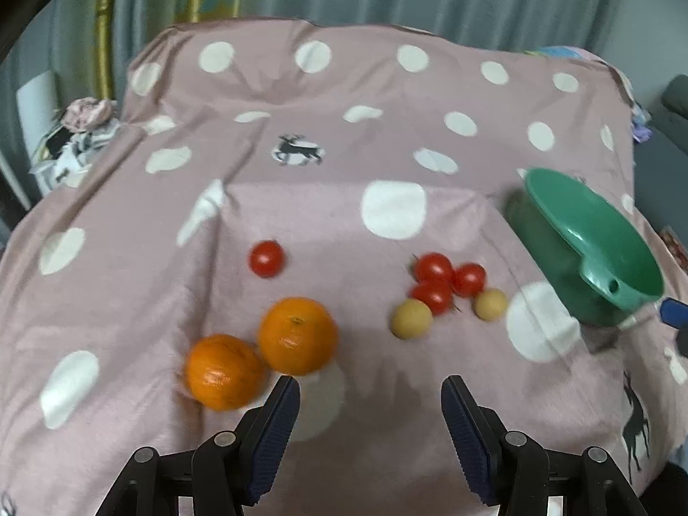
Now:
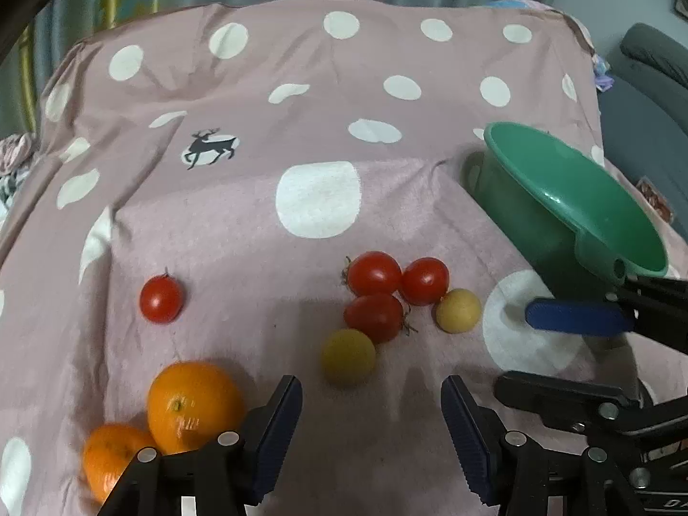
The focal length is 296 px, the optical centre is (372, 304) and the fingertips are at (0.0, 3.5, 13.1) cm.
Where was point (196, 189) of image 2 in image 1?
[299, 183]
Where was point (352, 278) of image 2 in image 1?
[417, 268]
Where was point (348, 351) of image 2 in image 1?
[414, 313]
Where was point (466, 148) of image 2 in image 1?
[509, 186]
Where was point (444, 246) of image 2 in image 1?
[484, 258]
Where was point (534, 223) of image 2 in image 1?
[553, 248]
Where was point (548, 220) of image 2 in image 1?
[564, 247]
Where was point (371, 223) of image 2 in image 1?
[430, 234]
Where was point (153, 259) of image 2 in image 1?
[258, 229]
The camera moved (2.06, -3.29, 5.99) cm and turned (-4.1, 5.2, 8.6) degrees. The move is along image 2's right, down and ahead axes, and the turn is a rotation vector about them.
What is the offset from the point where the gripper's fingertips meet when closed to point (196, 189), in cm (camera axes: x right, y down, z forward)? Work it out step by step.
Same point in image 1: (299, 183)
Lens distortion: too large to triangulate
Depth ≈ 17.5 cm
Right of the camera ≈ -12.7 cm
Down from the camera ≈ -8.3 cm
From the fingertips = (right, down, depth) − fingertips = (-12.7, -8.3, 17.5) − (0.0, 3.5, 13.1) = (-12.7, -11.8, 4.4) cm
If I closed now, would that point be between the fingertips? no
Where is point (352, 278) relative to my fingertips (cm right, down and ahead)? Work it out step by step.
Same point in image 1: (417, 268)
Lens distortion: small
Corrected for the turn = (417, 268) rotated by (4.1, -5.2, -8.6) degrees = (383, 242)
Shift in y = 242 − 278 = -36 px
Pixels from centre = 242 − 304 = -62 px
Depth = (focal length × move down − pixels from centre × move ahead) / shift = (296 × (-3.29) − (-62) × 5.99) / (-36) = (-973.84 − (-371.38)) / (-36) = -602.46 / (-36) = 16.7 cm
Right of the camera = (x − centre x) × depth / focal length = (352 − 372) × 16.7 / 296 = -1.1 cm
Down from the camera = (y − centre y) × depth / focal length = (278 − 304) × 16.7 / 296 = -1.5 cm
From the fingertips = (right, down, depth) − fingertips = (-1.1, -1.5, 16.7) − (0.0, 3.5, 13.1) = (-1.1, -5.0, 3.6) cm
If I closed now, would that point be between the fingertips? no
